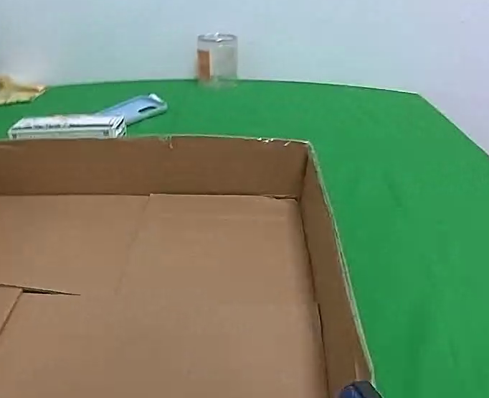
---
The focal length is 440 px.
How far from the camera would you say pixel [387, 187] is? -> approx. 60.8 centimetres
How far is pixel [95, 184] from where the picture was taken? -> approx. 49.9 centimetres
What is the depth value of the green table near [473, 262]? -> approx. 47.3 centimetres
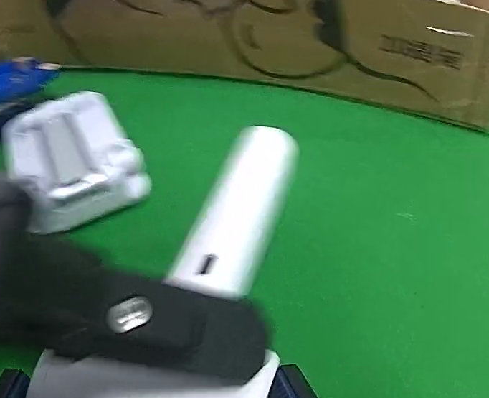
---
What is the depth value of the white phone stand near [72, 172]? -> approx. 21.9 centimetres
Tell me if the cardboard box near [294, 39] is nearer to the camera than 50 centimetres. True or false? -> true
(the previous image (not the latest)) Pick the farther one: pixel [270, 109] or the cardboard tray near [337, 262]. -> pixel [270, 109]
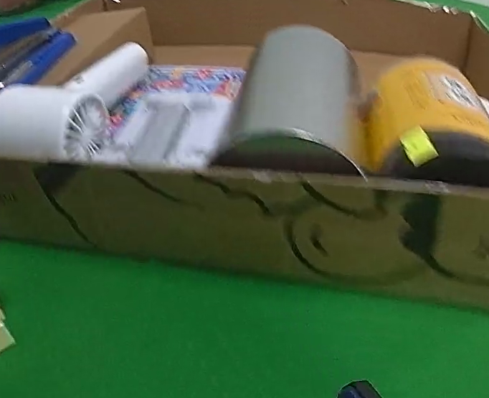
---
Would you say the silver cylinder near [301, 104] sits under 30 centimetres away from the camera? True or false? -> true
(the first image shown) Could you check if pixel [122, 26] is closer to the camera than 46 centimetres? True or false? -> false
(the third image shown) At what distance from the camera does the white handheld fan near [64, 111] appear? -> approx. 22.1 centimetres
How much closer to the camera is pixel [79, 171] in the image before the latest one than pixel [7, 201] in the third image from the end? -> 28.1 centimetres
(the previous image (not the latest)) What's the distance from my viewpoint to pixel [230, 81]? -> approx. 31.0 centimetres
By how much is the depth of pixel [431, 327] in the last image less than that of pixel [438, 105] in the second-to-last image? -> 5.5 centimetres
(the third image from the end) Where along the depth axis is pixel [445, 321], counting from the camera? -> approx. 38.8 centimetres
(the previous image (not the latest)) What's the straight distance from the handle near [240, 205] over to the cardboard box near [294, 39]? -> approx. 14.9 centimetres
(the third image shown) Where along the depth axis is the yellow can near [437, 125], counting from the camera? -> approx. 20.1 centimetres
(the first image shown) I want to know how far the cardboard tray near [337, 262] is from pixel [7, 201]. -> approx. 40.5 centimetres
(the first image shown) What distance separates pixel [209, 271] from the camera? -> approx. 41.4 centimetres
